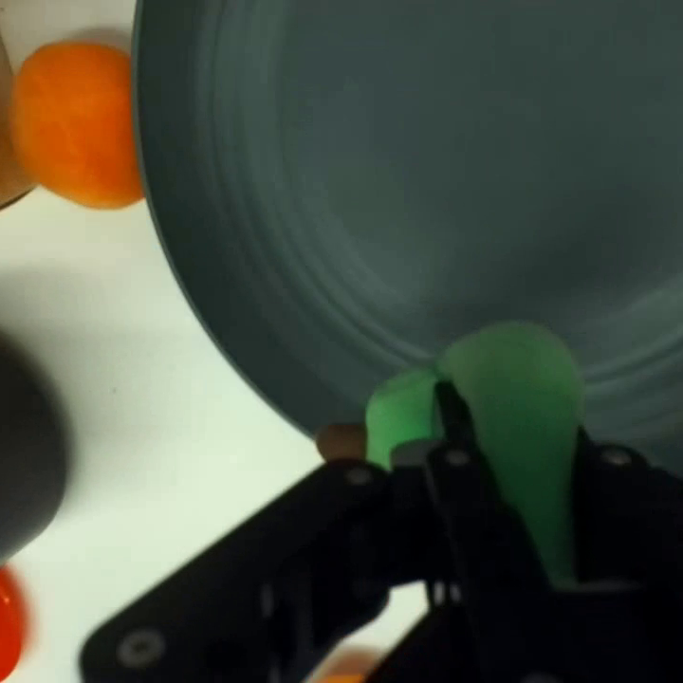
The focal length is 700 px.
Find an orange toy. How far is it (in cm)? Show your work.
Pixel: (69, 117)
Endpoints: (65, 42), (81, 203)
Apparent span = √((81 − 65)² + (203 − 42)²) = 162 px
Actual span ≈ 5.3 cm
Depth = focal length × actual span / apparent span = 700 × 5.3 / 162 = 22.9 cm
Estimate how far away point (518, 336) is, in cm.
16.5
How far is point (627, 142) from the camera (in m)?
0.226
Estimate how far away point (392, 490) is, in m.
0.123
